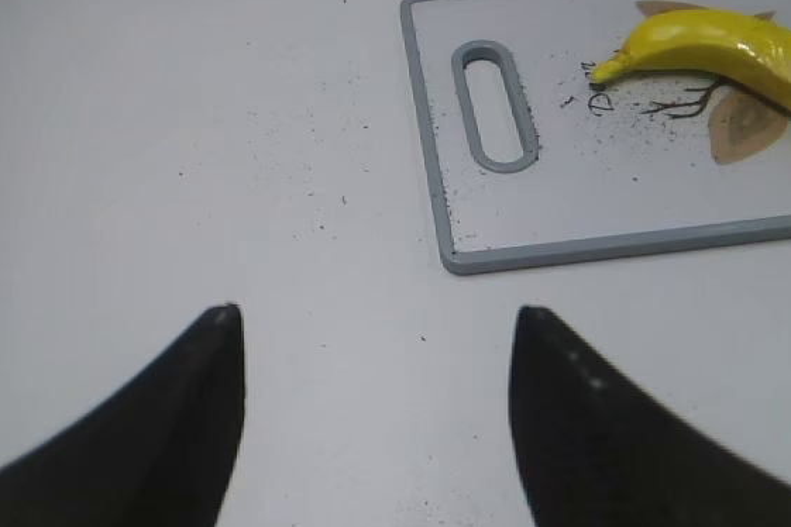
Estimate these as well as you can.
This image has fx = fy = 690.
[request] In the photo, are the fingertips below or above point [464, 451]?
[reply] Above
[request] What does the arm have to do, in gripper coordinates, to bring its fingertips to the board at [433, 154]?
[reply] Right: 3.8 cm, down: 6.1 cm, forward: 29.4 cm
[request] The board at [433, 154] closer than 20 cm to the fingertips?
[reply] No
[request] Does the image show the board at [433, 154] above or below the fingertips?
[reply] Above
